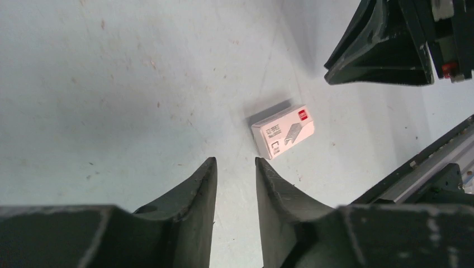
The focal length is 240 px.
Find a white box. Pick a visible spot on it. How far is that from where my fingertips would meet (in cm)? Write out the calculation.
Where the fingertips would meet: at (235, 163), depth ≈ 14.9 cm
White box: at (287, 128), depth ≈ 20.3 cm
Forward = object depth - fingertip depth = 20.3 - 14.9 = 5.4 cm
Right of the fingertips ≈ 4.3 cm
Down from the fingertips ≈ -2.3 cm
Straight-line distance = √(forward² + right² + down²) = √(5.4² + 4.3² + (-2.3)²) = 7.3 cm
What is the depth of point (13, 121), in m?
0.135
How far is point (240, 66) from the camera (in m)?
0.206
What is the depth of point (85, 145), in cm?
15.1
